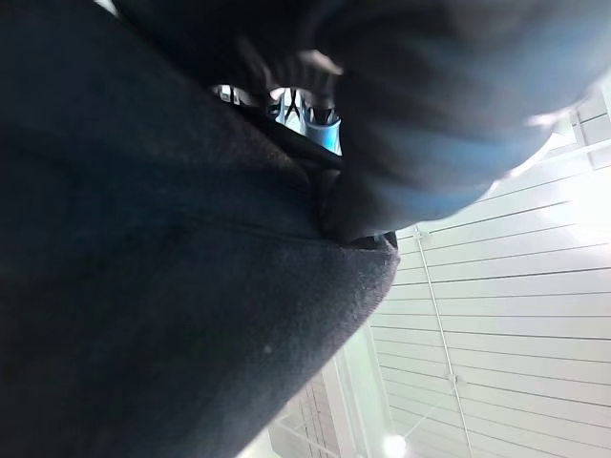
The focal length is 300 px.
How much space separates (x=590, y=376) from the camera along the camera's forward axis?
145.1 centimetres

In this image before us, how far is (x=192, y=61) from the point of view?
8.4 centimetres

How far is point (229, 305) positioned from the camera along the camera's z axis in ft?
0.24

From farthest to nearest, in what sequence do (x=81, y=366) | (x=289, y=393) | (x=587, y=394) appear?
(x=587, y=394) > (x=289, y=393) > (x=81, y=366)

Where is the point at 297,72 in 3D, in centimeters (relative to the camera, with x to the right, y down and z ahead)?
(-0.4, -5.0, 8.7)

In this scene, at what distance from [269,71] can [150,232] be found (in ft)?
0.19

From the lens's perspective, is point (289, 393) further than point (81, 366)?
Yes

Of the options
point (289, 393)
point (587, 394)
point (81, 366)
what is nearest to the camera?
point (81, 366)

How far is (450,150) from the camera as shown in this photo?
0.07 metres

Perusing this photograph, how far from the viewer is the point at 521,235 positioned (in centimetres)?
160.0

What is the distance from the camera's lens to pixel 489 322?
1771mm

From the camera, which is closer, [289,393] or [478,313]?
[289,393]

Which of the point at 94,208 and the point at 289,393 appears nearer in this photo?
the point at 94,208

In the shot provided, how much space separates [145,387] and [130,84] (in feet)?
0.22

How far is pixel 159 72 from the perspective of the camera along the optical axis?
0.234 feet

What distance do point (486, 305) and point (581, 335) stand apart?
0.44 metres

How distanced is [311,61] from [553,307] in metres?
1.94

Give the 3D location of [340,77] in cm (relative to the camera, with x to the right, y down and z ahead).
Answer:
(0.7, -4.0, 7.1)

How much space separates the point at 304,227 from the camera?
82mm

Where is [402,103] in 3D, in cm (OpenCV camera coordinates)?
(2.0, -3.1, 6.5)

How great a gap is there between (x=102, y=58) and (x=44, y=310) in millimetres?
53

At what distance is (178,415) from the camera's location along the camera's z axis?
6.2 centimetres

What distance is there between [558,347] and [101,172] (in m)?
2.04
